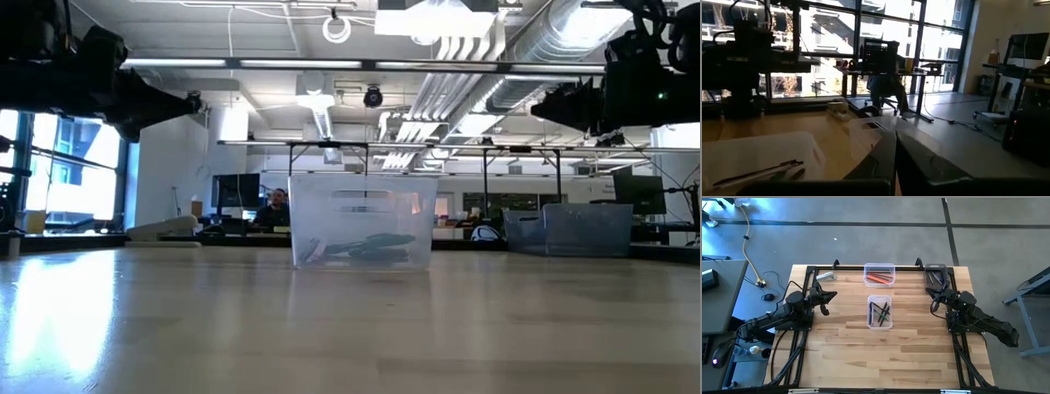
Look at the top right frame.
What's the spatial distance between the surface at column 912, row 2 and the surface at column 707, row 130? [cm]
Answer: 462.9 centimeters.
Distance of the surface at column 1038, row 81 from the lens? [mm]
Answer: 2648 millimeters.
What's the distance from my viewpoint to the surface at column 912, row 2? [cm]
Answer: 442.0 centimeters.
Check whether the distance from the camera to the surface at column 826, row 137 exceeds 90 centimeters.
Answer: No.
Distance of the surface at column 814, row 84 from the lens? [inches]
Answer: 141.6 inches.
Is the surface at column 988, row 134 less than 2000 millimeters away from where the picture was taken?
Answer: No.
